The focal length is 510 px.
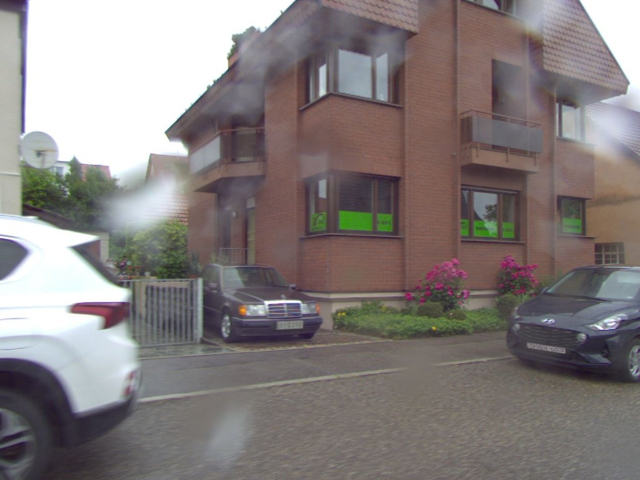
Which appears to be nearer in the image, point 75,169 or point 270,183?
point 270,183

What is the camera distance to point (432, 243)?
12.7 m

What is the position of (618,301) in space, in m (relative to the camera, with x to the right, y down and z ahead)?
(3.90, 0.78, 6.78)

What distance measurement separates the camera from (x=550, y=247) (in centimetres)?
1491

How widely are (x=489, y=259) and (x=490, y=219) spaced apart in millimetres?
1096

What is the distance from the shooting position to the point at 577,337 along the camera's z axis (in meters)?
6.76

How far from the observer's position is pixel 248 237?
15.7 m

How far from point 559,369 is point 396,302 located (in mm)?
5593

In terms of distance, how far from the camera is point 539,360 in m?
6.96

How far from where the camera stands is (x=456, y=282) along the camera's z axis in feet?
39.2

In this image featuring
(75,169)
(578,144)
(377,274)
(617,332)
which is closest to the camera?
(617,332)

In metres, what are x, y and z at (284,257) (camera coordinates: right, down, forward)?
(-0.92, 0.42, 12.89)

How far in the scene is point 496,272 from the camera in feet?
45.0

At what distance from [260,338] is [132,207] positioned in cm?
1713

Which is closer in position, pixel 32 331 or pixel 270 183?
pixel 32 331

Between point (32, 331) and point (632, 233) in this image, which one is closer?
point (32, 331)

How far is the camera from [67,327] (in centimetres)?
299

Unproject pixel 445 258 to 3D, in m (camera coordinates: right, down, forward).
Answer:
(2.89, 0.41, 11.78)

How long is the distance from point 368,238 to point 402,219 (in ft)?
3.42

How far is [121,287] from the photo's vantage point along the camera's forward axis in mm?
3534

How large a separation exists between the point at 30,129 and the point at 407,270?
837 centimetres

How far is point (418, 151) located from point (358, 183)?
392cm

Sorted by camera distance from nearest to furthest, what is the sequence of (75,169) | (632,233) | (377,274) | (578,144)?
(377,274)
(578,144)
(632,233)
(75,169)
